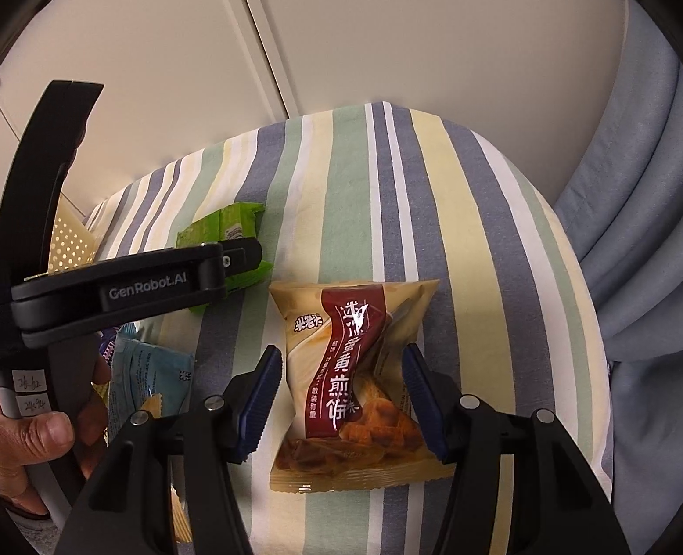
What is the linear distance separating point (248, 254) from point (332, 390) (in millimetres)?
83

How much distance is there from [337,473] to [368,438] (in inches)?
0.74

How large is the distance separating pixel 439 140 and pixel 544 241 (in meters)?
0.126

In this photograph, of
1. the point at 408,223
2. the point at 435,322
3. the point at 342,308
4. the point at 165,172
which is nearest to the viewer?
the point at 342,308

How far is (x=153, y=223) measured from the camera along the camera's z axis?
22.8 centimetres

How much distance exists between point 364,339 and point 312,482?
60 millimetres

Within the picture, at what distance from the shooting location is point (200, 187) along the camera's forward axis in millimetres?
236

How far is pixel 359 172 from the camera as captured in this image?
0.656ft

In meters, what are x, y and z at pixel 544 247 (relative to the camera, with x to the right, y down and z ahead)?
(0.135, -0.021, 0.142)

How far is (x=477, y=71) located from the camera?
0.619ft

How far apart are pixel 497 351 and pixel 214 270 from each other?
0.141m

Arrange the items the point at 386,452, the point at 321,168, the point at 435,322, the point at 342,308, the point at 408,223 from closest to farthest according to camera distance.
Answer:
the point at 386,452
the point at 342,308
the point at 435,322
the point at 408,223
the point at 321,168

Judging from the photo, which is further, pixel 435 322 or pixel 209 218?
pixel 209 218

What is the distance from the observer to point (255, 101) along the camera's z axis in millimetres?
228

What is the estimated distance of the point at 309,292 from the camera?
0.375ft

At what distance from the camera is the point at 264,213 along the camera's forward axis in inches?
7.75

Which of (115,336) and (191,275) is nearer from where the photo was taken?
(191,275)

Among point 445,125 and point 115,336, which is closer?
point 115,336

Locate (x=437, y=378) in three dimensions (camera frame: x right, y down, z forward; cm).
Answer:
(3.4, 3.6, 8.7)

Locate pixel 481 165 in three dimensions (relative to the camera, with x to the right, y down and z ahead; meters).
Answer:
(0.113, -0.091, 0.184)

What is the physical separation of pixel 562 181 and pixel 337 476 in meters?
0.465

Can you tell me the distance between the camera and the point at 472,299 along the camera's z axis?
13.8 cm

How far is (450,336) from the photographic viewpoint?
0.431ft
